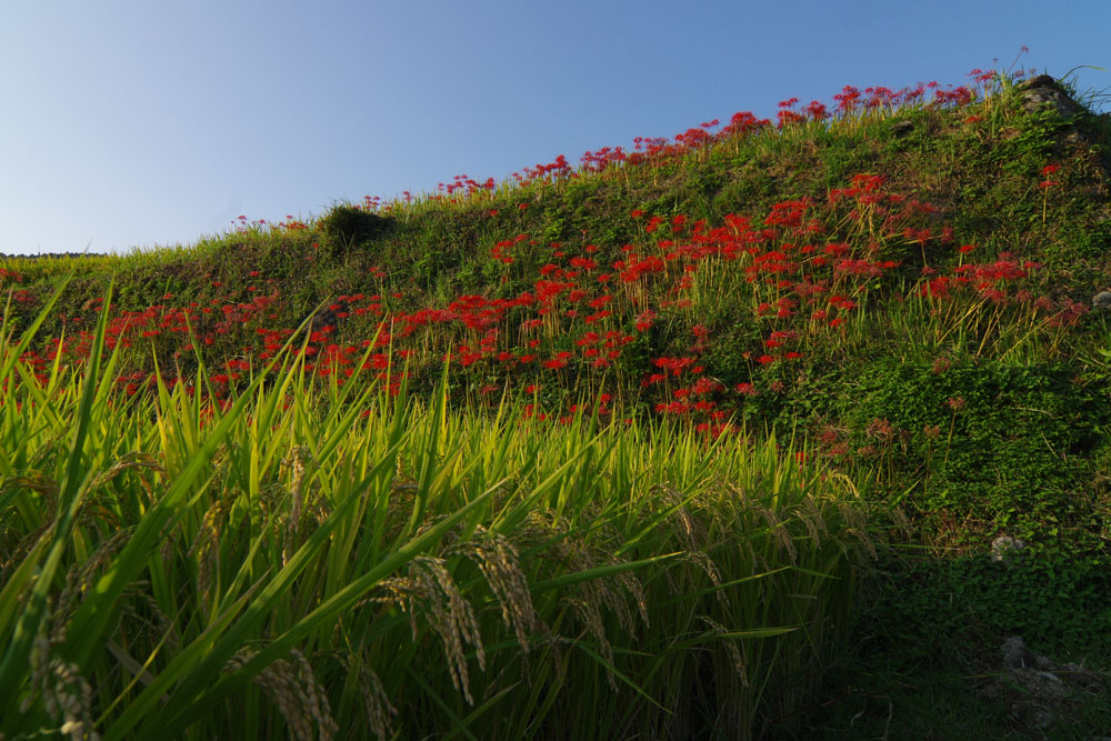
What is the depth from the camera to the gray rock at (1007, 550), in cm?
395.1
